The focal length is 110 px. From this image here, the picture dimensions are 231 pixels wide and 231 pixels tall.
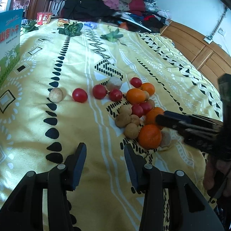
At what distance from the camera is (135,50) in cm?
54.7

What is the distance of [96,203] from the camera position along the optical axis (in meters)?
0.087

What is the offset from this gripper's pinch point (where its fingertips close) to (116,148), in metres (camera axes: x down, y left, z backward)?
(0.006, -0.012, -0.013)

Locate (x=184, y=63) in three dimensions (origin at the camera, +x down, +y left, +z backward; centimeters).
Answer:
(-35.0, -47.2, -57.3)

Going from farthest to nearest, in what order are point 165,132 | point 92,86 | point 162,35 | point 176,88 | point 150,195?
point 162,35 > point 176,88 > point 92,86 > point 165,132 > point 150,195

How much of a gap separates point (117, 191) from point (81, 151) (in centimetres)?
6.7

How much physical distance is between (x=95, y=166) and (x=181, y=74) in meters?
0.605

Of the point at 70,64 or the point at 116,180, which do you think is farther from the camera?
the point at 70,64

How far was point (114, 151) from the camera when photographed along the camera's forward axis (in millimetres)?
139

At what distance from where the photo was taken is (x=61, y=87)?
0.173 m

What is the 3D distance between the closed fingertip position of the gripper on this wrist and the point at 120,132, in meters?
0.043

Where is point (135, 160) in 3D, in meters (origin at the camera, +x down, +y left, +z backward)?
(0.036, -0.016, -0.082)

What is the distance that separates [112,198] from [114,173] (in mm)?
32

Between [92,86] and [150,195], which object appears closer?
[150,195]

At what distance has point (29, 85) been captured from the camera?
139mm

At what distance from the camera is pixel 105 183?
0.108m

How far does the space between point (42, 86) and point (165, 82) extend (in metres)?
0.392

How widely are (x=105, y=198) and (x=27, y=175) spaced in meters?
0.084

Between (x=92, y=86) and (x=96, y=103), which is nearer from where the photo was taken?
(x=96, y=103)

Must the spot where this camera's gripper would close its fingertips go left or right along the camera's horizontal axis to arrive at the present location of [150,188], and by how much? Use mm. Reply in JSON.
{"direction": "right", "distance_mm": 33}

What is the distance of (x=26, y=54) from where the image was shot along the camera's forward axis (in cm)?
18.9

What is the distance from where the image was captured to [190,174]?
5.98 inches

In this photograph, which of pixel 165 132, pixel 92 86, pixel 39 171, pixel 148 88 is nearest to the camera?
pixel 39 171

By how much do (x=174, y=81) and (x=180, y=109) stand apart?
0.761 feet

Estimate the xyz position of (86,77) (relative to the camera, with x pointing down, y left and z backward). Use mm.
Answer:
(-84, 61, -223)

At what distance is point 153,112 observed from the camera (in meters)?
0.192

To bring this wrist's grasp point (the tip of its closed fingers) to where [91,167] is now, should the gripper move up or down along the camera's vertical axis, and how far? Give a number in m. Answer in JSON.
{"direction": "down", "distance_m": 0.021}
